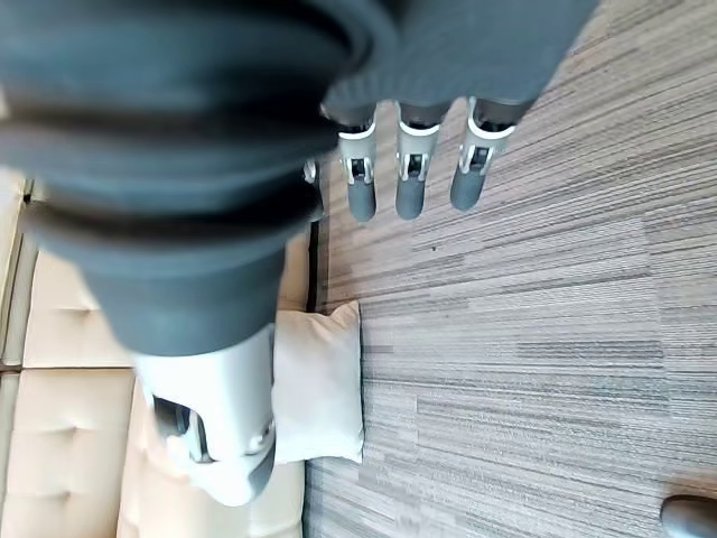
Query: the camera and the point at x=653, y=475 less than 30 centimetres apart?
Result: Nope.
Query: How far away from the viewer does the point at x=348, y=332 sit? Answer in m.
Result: ~0.913 metres.
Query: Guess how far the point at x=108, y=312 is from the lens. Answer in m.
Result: ~0.067 metres.
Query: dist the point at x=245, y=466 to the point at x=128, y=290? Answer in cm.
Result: ~6.7 centimetres.
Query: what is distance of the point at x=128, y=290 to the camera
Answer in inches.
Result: ~2.4 inches.
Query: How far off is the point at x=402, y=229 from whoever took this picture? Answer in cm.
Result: ~84.8 centimetres.
